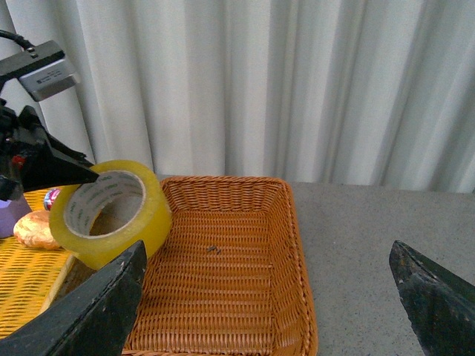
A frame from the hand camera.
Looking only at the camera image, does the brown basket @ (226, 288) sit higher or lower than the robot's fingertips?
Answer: Lower.
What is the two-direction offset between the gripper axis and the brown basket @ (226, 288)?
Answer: Left: 2.4 cm and down: 26.5 cm.
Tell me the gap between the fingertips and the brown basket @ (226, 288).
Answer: Approximately 33.5 cm.
